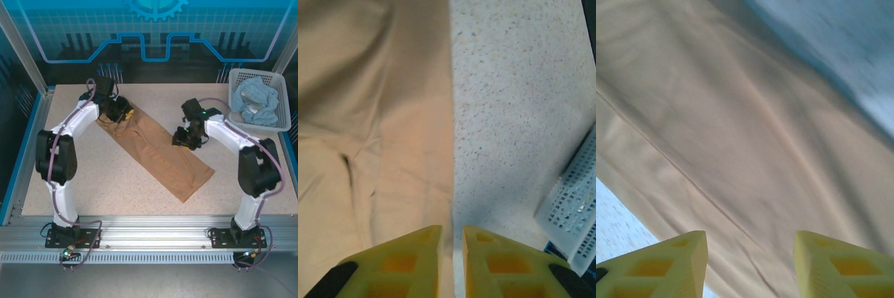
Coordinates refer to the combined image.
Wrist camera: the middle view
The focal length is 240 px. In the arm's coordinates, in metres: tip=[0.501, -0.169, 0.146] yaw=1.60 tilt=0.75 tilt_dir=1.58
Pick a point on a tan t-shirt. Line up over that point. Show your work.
Tan t-shirt: at (344, 124)
Going straight down, the gripper lands at: (333, 133)
Gap right in the picture ≈ 0.009 m
Gap up in the picture ≈ 0.005 m
Picture right, in the arm's axes = (cos(yaw), sin(yaw)) = (cos(1.60), sin(1.60)) = (-0.029, 1.000)
Picture up, in the arm's axes = (-sin(yaw), cos(yaw)) = (-1.000, -0.029)
Move = gap right × picture right + gap up × picture up = 0.009 × (-0.029, 1.000) + 0.005 × (-1.000, -0.029) = (-0.005, 0.009) m
Goal = tip + move = (0.501, -0.169) + (-0.005, 0.009) = (0.496, -0.160) m
Length of the move = √((-0.005)² + 0.009²) = 0.010 m
Lined up already (within 0.02 m)? 0.010 < 0.02, so yes
